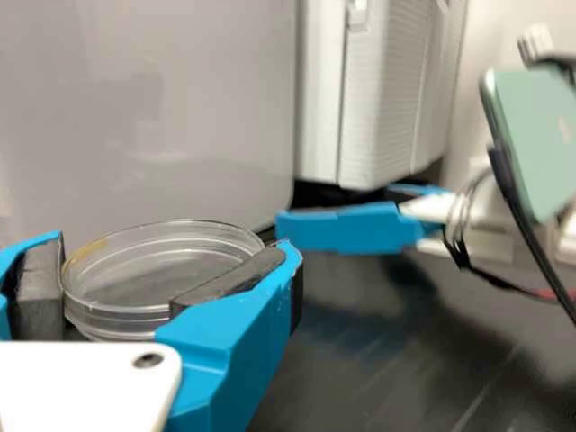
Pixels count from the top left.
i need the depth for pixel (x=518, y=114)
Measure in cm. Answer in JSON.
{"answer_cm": 18.7}

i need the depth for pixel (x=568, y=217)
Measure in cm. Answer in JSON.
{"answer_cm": 25.2}

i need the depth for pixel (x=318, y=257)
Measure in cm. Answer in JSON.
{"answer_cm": 37.1}

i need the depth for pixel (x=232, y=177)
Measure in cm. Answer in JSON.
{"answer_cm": 38.3}

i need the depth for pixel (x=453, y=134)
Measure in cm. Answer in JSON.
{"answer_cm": 72.5}

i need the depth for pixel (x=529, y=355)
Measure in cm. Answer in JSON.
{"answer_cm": 24.9}

